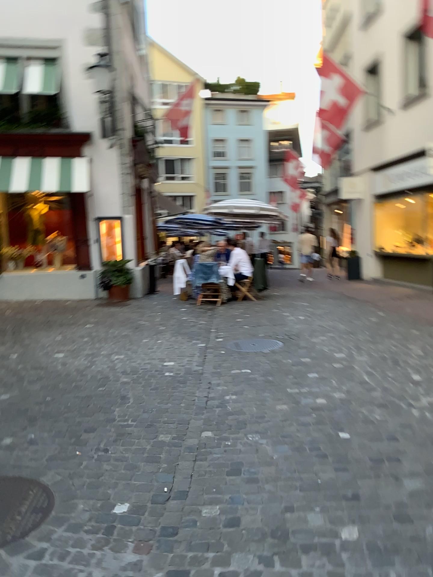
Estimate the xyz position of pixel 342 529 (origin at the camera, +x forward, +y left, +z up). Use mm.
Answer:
(2166, -577, -1123)

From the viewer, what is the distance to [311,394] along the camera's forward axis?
398 centimetres

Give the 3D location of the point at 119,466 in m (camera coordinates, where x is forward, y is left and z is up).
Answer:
(2.83, 0.57, -1.09)

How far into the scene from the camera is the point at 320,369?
15.3 feet

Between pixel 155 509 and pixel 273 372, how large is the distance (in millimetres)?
2472

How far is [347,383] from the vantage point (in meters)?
4.22

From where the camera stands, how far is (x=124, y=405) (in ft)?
12.7

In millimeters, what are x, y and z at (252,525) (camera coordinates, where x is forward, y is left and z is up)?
(2236, -174, -1138)

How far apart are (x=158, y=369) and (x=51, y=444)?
1.81 m

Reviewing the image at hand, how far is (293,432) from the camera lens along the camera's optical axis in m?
3.23

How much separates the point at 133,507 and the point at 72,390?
200cm

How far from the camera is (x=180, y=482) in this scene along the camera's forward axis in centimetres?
265

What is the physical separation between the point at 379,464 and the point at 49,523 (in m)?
1.80

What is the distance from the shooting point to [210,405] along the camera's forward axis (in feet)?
12.7

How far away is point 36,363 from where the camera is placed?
4.99m

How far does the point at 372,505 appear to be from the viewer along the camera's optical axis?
7.72 ft

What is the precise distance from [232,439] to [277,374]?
1512mm
